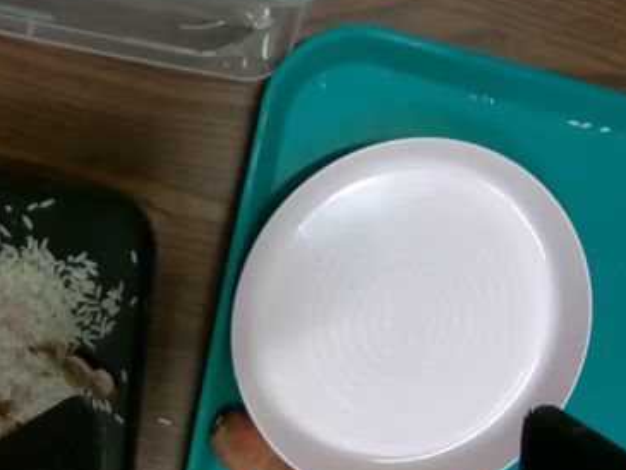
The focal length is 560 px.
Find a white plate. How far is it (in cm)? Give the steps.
Position in the image: (412, 307)
Opposite edges: (288, 461), (531, 177)
Apparent span = √((531 - 288)² + (461 - 177)²) = 374 px
Real span ≈ 18.6 cm
Depth = focal length · real span / apparent span = 560 · 18.6 / 374 = 27.9 cm
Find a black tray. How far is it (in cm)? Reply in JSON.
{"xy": [96, 225], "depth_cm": 26.1}
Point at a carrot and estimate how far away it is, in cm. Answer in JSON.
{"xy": [249, 458], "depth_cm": 26.6}
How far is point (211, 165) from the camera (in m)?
0.271
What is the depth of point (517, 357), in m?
0.305
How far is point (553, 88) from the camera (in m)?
0.283
